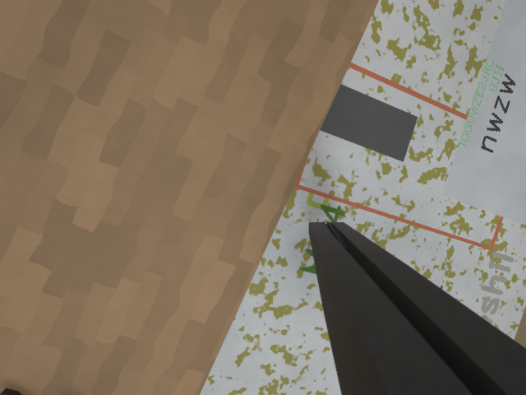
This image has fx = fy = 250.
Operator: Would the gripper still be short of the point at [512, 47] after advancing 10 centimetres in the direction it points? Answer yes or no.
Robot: No
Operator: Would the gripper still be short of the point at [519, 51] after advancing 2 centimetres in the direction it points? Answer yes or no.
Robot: Yes
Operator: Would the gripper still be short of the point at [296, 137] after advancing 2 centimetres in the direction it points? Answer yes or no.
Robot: No
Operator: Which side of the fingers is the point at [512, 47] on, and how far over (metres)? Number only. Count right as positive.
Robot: 0.115
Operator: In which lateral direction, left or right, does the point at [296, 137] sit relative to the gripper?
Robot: left
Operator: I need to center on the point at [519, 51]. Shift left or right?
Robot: right
